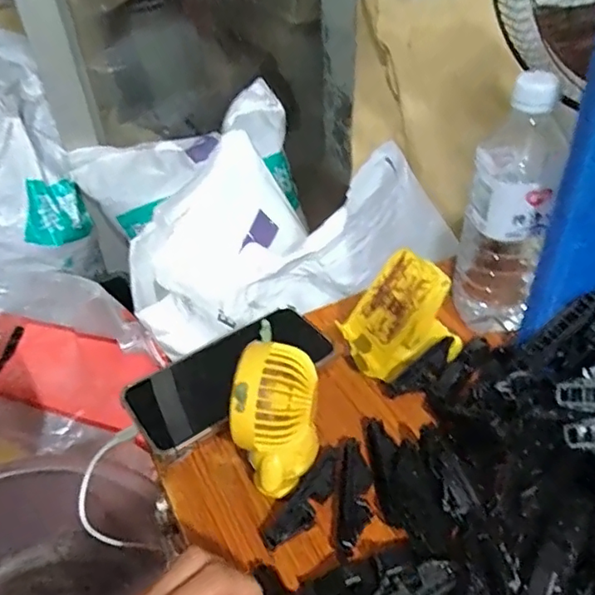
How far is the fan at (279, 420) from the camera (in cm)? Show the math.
Edge pixels: (266, 319), (269, 497)
True span ≈ 11.3 cm
Span in the image = √((269 − 266)² + (497 − 319)²) = 178 px
Focal length ≈ 560 px
Depth = focal length × true span ÷ span in the image = 560 × 11.3 ÷ 178 = 35.6 cm
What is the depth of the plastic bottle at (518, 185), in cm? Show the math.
Edge pixels: (545, 71), (471, 330)
True span ≈ 21.5 cm
Span in the image = √((545 − 471)² + (330 − 71)²) = 269 px
Depth = focal length × true span ÷ span in the image = 560 × 21.5 ÷ 269 = 44.8 cm
